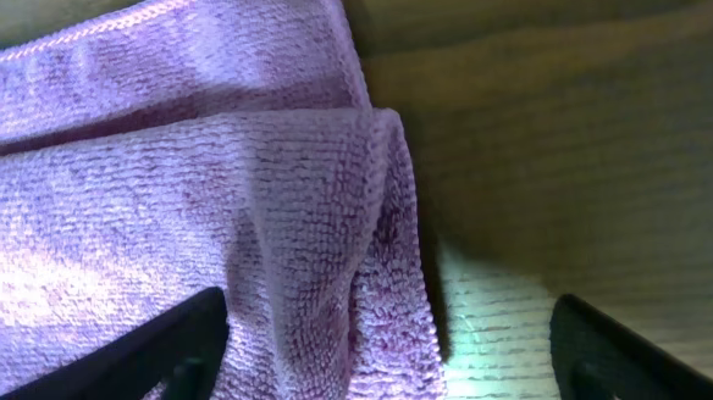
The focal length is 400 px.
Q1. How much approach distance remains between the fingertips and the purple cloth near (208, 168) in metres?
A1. 0.010 m

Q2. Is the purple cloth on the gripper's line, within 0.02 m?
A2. no

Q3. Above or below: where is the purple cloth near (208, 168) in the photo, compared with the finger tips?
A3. above

